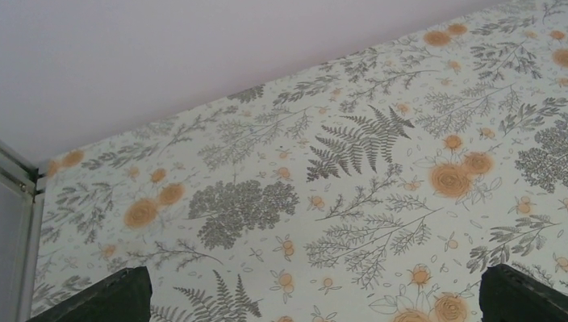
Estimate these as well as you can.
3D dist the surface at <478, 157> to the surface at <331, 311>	24 centimetres
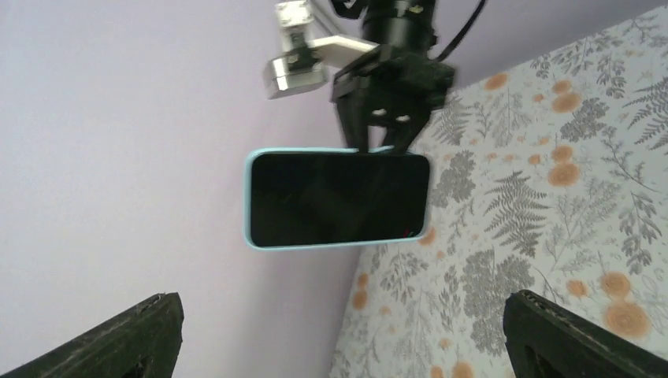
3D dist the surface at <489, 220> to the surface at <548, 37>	41 centimetres
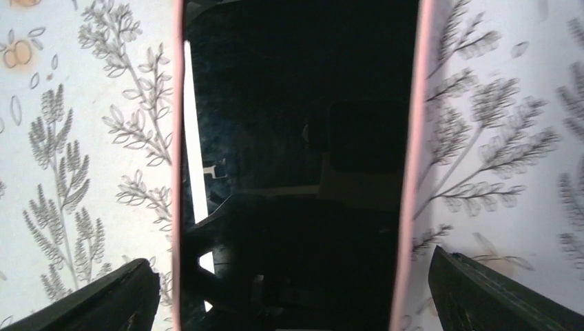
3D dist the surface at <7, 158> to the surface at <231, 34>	11 centimetres
